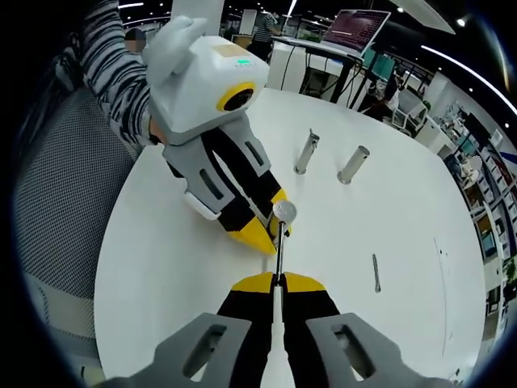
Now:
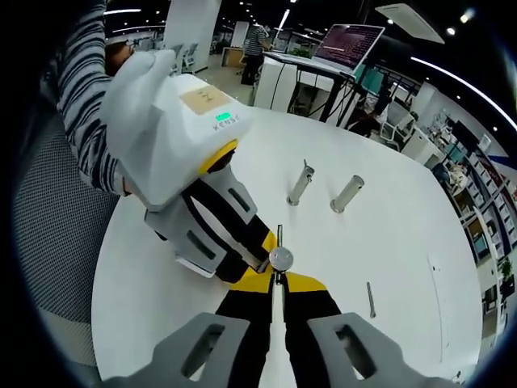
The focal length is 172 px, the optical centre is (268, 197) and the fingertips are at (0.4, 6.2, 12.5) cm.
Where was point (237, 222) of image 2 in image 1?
[250, 173]
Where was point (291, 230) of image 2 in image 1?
[297, 196]
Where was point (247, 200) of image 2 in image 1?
[262, 155]
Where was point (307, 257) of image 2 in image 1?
[312, 223]
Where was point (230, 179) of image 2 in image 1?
[248, 133]
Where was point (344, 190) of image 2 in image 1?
[350, 160]
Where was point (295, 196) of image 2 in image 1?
[302, 165]
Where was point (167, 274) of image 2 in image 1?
[178, 233]
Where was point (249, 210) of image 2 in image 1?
[263, 165]
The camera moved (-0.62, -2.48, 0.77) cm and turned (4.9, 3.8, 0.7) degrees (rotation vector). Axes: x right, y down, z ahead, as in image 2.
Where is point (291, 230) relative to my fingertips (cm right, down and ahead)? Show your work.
Match in image 1: (297, 196)
Lens distortion: small
With the camera's turn undone = (297, 196) rotated by (-4.9, -3.8, -0.7) degrees = (286, 210)
Parallax in y = 210 − 230 = -20 px
Pixels from centre = 210 − 197 = 13 px
Depth = (focal length × move down − pixels from centre × move ahead) ÷ parallax = (172 × (-2.48) − 13 × 0.77) ÷ (-20) = (-426.56 − 10.01) ÷ (-20) = -436.57 ÷ (-20) = 21.8 cm
Right of the camera = (x − centre x) × depth ÷ focal length = (291 − 268) × 21.8 ÷ 172 = 2.9 cm
Down from the camera = (y − centre y) × depth ÷ focal length = (230 − 197) × 21.8 ÷ 172 = 4.2 cm
From the fingertips = (right, down, depth) − fingertips = (2.9, 4.2, 21.8) − (0.4, 6.2, 12.5) = (2.5, -2.0, 9.3) cm
Between the fingers? no
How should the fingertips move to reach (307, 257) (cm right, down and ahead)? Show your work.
Match in image 1: (312, 223)
Lens distortion: too large to triangulate
Estimated depth ≈ 19.5 cm
Right of the camera ≈ 4.7 cm
Down from the camera ≈ 7.2 cm
From the fingertips = (right, down, depth) − fingertips = (4.7, 7.2, 19.5) − (0.4, 6.2, 12.5) = (4.3, 1.0, 7.0) cm
Between the fingers? no
